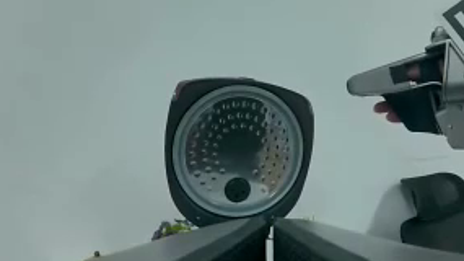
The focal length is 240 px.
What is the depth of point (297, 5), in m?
0.788
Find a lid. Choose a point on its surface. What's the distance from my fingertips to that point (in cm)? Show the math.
Where the fingertips would meet: at (285, 210), depth ~ 11.0 cm
Lid: at (238, 152), depth ~ 42.8 cm
Forward = object depth - fingertip depth = 42.8 - 11.0 = 31.8 cm
Right of the fingertips ~ -6.2 cm
Down from the fingertips ~ 4.4 cm
Distance = sqrt(forward**2 + right**2 + down**2) = sqrt(31.8**2 + (-6.2)**2 + 4.4**2) = 32.7 cm
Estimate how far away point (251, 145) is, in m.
0.436
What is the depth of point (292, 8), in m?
0.780
